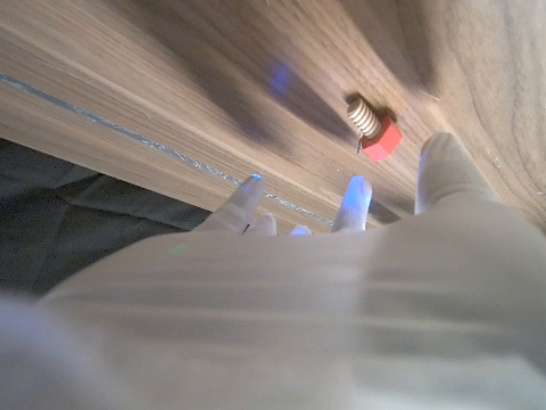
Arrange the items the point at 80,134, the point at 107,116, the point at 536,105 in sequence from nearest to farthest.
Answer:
the point at 536,105
the point at 107,116
the point at 80,134

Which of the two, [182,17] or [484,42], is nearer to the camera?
[484,42]

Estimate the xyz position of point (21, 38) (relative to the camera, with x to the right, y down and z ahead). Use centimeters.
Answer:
(-15.5, -9.6, 18.5)

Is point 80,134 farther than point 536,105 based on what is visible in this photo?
Yes

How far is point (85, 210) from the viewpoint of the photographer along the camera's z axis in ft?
1.58

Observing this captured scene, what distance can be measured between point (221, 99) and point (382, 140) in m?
0.11

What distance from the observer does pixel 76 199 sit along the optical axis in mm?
477

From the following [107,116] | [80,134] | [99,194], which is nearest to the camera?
[107,116]

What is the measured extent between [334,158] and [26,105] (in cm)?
30.7

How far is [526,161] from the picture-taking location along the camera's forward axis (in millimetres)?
153

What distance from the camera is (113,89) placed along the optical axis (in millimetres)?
213

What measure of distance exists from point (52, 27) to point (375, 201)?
0.29 m

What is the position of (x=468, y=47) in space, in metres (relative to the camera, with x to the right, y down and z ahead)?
(0.084, -0.063, 0.101)

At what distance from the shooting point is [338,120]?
0.557ft

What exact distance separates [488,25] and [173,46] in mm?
152

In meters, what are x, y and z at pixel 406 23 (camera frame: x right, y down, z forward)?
(0.056, -0.069, 0.100)

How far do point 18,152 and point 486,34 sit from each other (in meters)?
0.58

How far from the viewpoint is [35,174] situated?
45.3 cm

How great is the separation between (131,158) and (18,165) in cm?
20.7

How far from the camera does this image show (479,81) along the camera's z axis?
113 mm

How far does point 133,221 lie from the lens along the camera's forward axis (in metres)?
0.52

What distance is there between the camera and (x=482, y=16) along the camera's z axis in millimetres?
89

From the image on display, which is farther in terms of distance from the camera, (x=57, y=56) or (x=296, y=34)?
(x=57, y=56)
